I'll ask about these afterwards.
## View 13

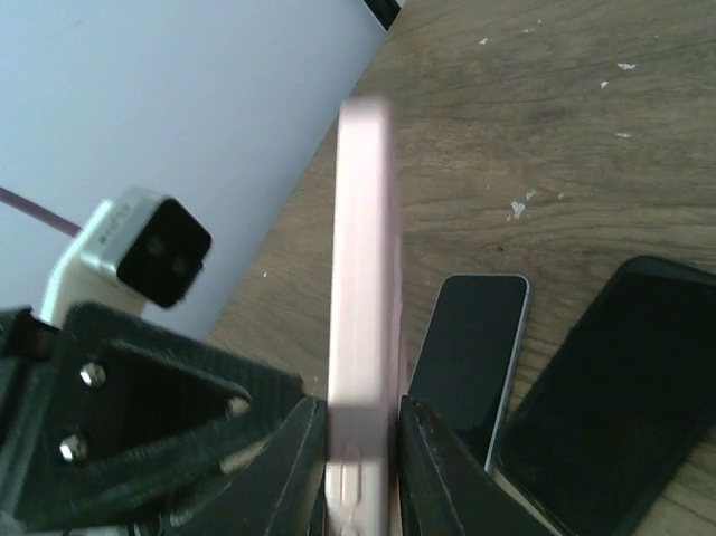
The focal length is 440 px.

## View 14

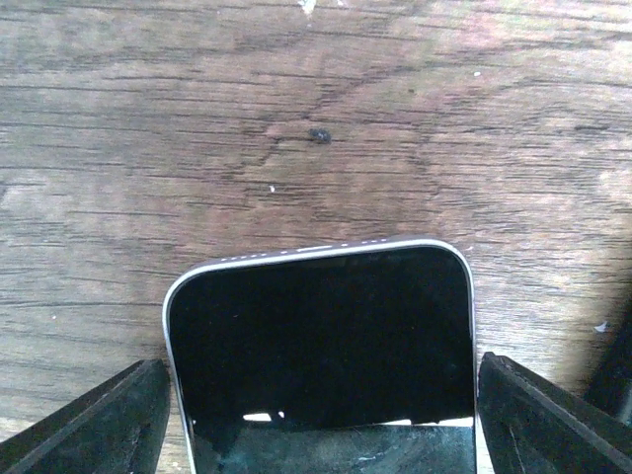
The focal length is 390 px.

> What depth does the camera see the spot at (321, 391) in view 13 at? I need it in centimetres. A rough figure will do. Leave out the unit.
38
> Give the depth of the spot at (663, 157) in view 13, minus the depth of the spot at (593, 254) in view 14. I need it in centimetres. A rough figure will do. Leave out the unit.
19
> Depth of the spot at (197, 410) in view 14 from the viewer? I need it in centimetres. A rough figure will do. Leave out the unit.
9
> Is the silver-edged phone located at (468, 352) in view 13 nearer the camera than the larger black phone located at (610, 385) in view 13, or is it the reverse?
larger black phone
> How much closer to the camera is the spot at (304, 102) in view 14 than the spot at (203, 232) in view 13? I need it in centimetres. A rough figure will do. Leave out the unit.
13
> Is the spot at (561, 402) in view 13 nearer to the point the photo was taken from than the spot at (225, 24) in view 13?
yes
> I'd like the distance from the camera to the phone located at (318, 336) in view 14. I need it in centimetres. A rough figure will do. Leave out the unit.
9
